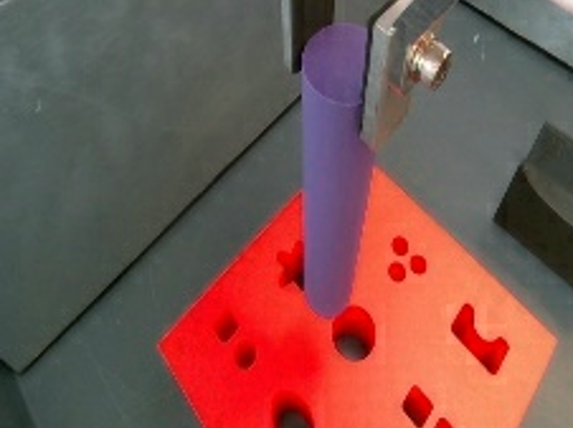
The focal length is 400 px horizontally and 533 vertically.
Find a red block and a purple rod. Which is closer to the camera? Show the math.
Red block: pixel (437, 365), depth ≈ 31.2 cm
Purple rod: pixel (338, 193), depth ≈ 17.8 cm
Compare the depths: 17.8 < 31.2
Answer: purple rod
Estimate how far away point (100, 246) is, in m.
0.385
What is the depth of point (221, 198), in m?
0.446
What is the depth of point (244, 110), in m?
0.468
